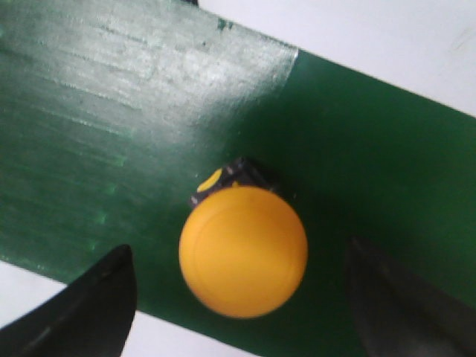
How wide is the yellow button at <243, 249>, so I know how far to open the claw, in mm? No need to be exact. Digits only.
39
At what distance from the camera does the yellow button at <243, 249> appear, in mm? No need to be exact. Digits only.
105
